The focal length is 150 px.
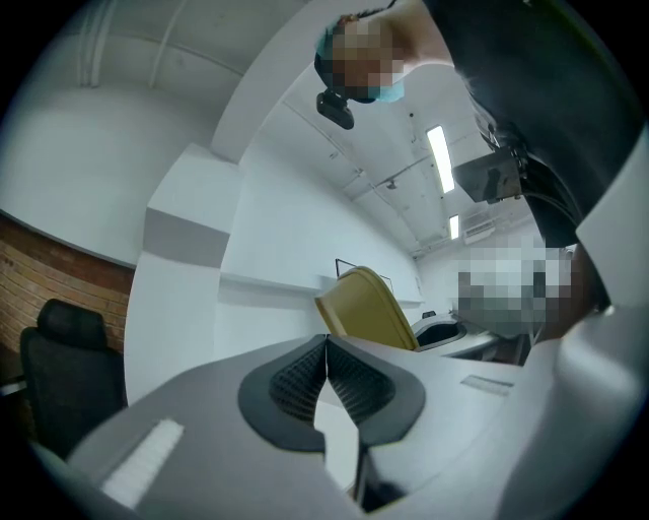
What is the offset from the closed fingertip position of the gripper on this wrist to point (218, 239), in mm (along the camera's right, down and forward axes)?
(-524, -146, 550)

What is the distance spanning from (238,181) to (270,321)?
956 mm

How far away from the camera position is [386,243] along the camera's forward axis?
3.222 m

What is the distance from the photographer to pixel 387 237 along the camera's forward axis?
11.354 ft

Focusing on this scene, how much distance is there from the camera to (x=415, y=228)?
3.727m

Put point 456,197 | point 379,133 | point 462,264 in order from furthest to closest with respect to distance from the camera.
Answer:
point 462,264, point 456,197, point 379,133

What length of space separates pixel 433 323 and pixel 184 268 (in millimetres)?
927

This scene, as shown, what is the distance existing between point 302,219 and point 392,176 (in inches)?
66.71

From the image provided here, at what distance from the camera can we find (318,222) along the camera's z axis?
160.4cm

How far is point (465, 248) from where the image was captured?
3887 millimetres

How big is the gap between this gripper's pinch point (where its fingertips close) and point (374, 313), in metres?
0.091

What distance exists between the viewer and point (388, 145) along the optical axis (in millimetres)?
1804

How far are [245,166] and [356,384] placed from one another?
1.528 metres

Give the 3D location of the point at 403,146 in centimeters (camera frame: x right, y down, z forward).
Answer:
(114.3, -161.9, 179.7)

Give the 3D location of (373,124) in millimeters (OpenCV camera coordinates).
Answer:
(630, -1709, 1542)

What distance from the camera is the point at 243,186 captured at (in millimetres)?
1047

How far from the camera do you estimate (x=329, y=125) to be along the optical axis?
1557mm

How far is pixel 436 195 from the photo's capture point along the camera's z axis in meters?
2.722

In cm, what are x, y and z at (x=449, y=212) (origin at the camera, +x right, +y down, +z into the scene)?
(321.1, -116.3, 320.7)

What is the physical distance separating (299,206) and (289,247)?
0.507 m

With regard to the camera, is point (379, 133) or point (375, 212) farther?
point (375, 212)

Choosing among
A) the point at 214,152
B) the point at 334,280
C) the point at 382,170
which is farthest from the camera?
the point at 382,170

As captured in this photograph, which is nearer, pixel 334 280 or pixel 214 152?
pixel 214 152

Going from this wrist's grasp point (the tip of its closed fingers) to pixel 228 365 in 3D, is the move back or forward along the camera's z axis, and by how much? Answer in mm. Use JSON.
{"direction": "back", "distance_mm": 49}

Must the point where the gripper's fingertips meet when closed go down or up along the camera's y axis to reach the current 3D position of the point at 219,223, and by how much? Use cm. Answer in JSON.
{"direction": "up", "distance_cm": 21.9}

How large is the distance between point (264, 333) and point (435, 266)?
5375 mm

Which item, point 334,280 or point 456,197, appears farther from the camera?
point 456,197
